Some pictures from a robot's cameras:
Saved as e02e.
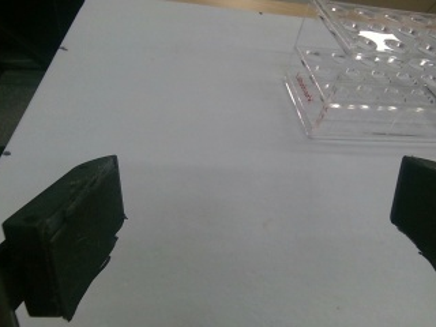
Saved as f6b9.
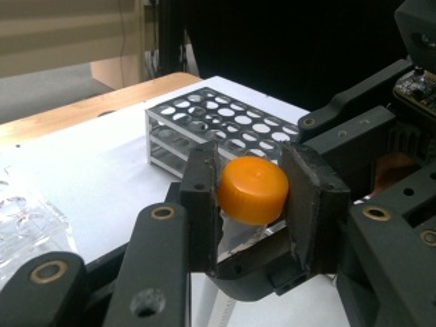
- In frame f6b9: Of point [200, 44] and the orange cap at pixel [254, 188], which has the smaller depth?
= orange cap at pixel [254, 188]
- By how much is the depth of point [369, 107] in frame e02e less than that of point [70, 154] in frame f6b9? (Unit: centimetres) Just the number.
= 15.6
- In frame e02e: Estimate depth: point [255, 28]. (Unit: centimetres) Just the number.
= 33.5
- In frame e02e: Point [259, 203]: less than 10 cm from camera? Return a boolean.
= False
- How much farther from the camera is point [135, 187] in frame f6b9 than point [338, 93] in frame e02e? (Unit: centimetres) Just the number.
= 13.1
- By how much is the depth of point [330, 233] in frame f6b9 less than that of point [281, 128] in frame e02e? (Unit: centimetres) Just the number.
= 15.0
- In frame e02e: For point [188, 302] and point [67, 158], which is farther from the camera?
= point [67, 158]
